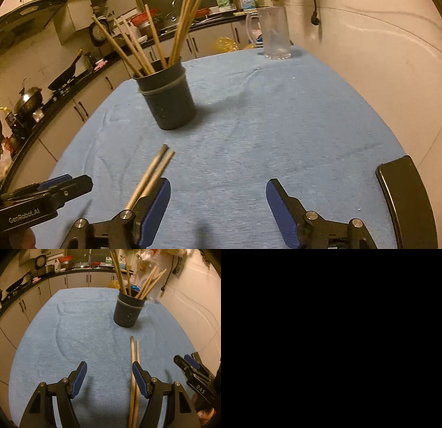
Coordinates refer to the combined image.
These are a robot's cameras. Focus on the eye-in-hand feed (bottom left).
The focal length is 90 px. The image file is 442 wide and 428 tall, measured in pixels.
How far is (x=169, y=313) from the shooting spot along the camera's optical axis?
0.404 meters

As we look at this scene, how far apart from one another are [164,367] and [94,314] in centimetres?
26.6

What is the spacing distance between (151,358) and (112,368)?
0.105 metres

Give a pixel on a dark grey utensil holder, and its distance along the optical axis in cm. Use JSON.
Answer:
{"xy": [127, 313], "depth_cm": 21.6}

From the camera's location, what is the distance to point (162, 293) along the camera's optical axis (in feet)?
1.913

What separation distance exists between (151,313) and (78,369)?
381 millimetres

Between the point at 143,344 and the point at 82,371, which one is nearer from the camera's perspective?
the point at 82,371

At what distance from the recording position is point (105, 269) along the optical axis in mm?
1011

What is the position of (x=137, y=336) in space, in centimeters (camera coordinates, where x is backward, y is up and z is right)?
(-23.8, 1.3, 8.0)

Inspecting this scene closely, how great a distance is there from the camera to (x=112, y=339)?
0.713ft

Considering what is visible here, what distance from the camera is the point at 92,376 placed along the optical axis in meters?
0.152

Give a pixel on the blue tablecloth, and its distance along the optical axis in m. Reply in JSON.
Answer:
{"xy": [83, 338], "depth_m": 0.206}

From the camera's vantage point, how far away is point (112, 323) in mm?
255

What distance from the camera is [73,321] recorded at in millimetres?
241

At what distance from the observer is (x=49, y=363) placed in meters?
0.149

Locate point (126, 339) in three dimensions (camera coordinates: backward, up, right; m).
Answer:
(-0.226, 0.005, 0.045)

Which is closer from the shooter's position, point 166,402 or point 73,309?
point 166,402

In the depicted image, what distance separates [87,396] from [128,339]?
0.171 metres

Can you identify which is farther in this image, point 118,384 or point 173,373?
point 173,373
